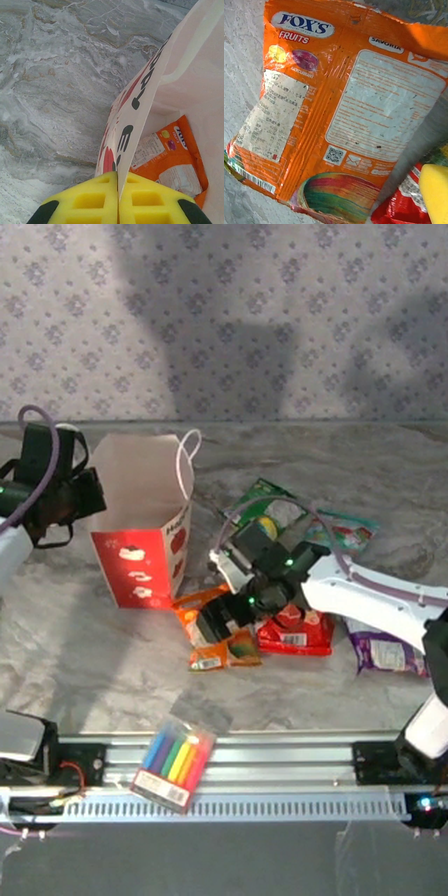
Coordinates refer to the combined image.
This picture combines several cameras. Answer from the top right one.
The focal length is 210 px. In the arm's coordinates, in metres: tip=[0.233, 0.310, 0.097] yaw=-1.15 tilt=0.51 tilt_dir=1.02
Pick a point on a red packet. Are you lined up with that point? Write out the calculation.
Red packet: at (396, 211)
Going straight down, the gripper lands at: (338, 152)
Error right in the image ≈ 0.036 m
Error up in the image ≈ -0.045 m
Image right, in the arm's axes = (cos(yaw), sin(yaw)) = (cos(-1.15), sin(-1.15)) = (0.408, -0.913)
Image up, in the arm's axes = (-sin(yaw), cos(yaw)) = (0.913, 0.408)
Move = error right × image right + error up × image up = 0.036 × (0.408, -0.913) + (-0.045) × (0.913, 0.408) = (-0.026, -0.051) m
Goal = tip + move = (0.233, 0.310) + (-0.026, -0.051) = (0.207, 0.259) m
Distance to move = √((-0.026)² + (-0.051)²) = 0.057 m
Lined up (within 0.02 m)? 0.057 ≥ 0.02, so no
